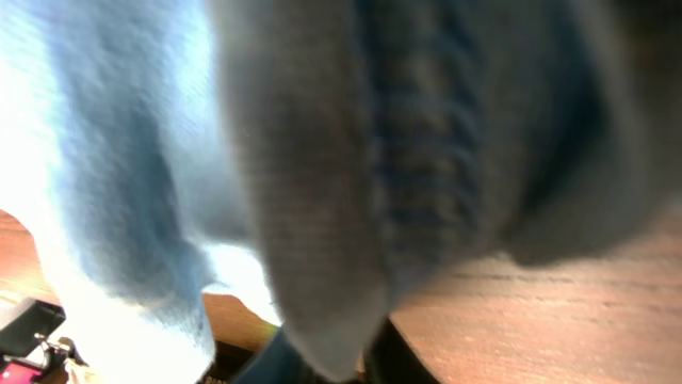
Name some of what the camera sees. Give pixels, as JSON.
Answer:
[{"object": "blue cloth", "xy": [309, 213]}]

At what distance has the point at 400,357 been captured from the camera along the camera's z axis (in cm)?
6.3

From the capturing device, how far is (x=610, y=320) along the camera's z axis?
0.068 m

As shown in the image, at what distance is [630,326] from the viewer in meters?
0.067
